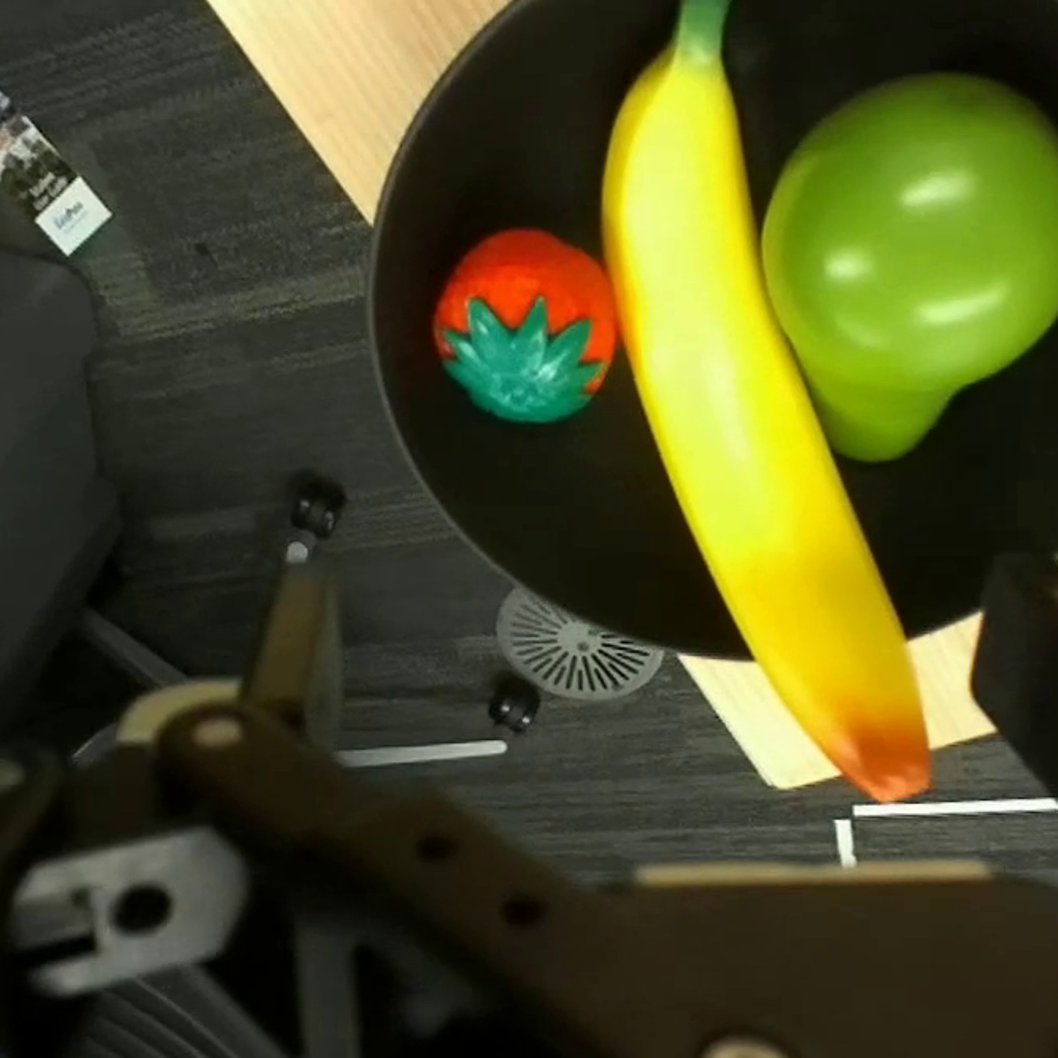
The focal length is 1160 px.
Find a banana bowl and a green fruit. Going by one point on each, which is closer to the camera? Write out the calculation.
Banana bowl: at (553, 494), depth ≈ 31.4 cm
Green fruit: at (926, 208), depth ≈ 22.8 cm
Comparison: 22.8 < 31.4
Closer: green fruit
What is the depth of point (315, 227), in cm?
126.6
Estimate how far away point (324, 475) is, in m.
1.454
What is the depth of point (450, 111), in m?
0.245
